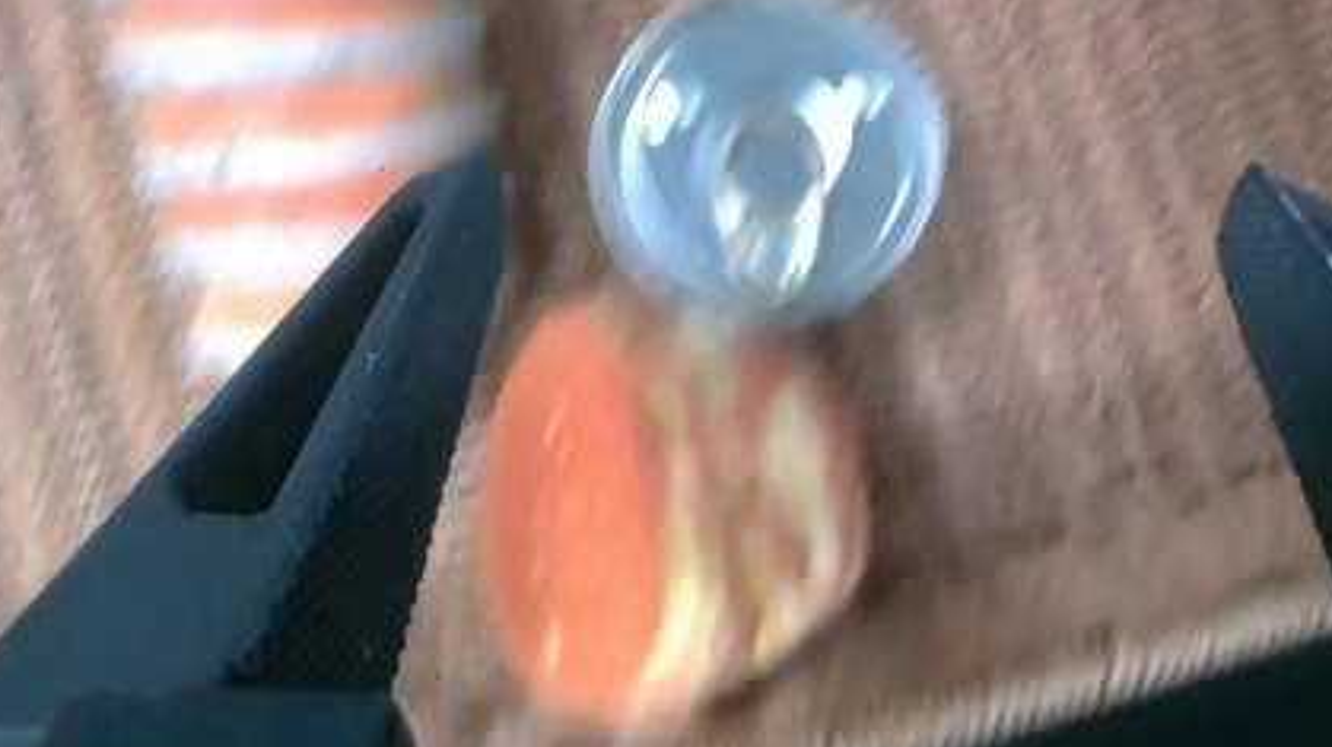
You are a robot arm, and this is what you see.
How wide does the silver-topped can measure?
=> 2.6 inches
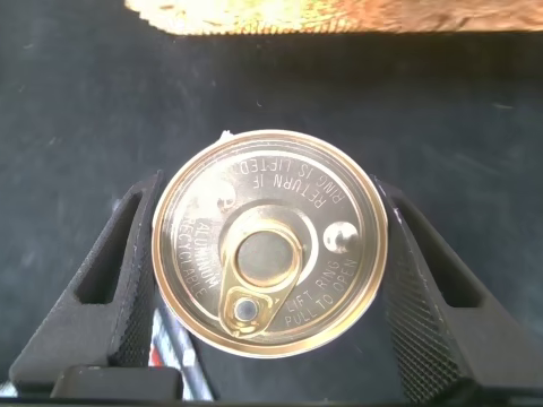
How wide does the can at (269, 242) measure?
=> 2.8 inches
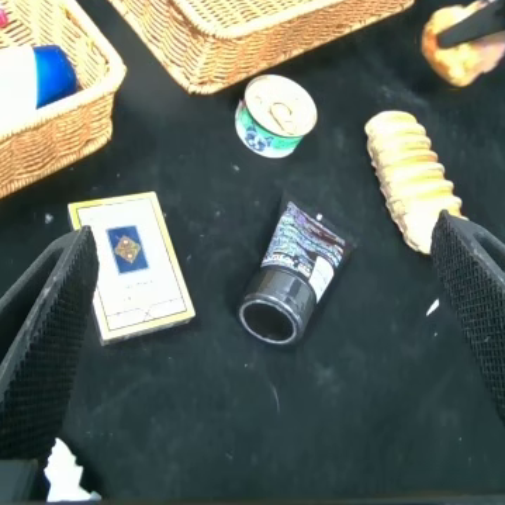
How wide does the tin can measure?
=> 2.4 inches
